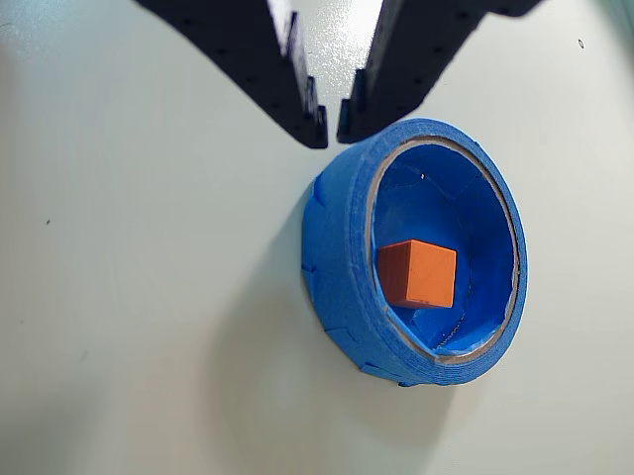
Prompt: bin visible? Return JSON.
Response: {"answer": true}

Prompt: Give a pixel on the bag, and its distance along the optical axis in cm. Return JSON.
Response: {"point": null, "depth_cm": null}

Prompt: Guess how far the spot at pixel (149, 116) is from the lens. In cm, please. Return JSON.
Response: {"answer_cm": 19.5}

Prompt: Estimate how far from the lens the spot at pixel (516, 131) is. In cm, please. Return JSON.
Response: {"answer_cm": 28.6}

